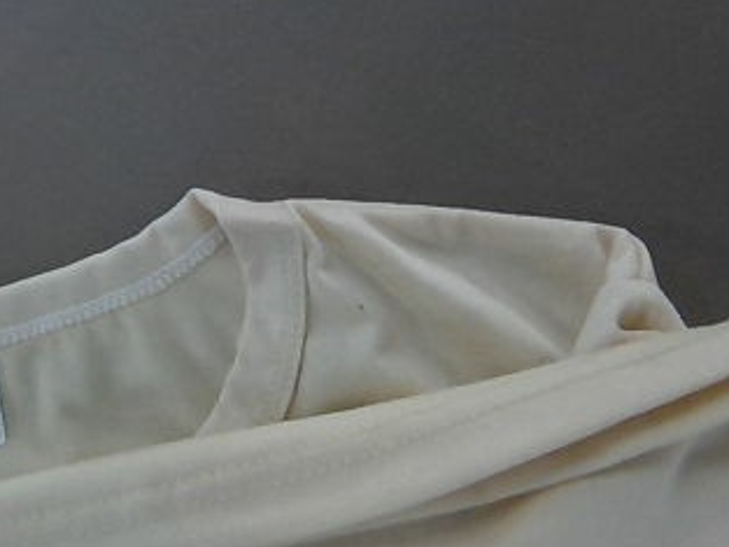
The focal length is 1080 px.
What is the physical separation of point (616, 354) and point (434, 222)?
58mm

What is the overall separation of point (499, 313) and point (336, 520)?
0.07m

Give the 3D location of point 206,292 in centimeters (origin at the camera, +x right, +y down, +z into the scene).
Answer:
(-4.3, 0.5, 29.0)

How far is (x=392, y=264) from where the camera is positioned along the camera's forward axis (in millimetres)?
289

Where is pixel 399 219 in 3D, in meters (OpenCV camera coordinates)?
(0.009, -0.014, 0.289)

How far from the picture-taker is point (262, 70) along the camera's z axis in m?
0.29

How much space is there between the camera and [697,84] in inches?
11.49

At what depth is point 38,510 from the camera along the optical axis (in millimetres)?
282

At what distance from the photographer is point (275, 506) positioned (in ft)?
0.93

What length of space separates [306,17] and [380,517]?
0.14m

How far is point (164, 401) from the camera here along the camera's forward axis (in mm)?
289

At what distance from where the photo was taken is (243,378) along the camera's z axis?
11.38 inches

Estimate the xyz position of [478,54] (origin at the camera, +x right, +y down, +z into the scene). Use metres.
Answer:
(0.030, -0.059, 0.293)

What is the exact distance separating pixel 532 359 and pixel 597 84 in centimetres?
7.4

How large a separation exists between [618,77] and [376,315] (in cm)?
8.9

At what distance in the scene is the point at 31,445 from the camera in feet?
0.94

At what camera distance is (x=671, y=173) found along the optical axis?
29.1 centimetres

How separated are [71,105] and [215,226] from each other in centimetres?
5.4
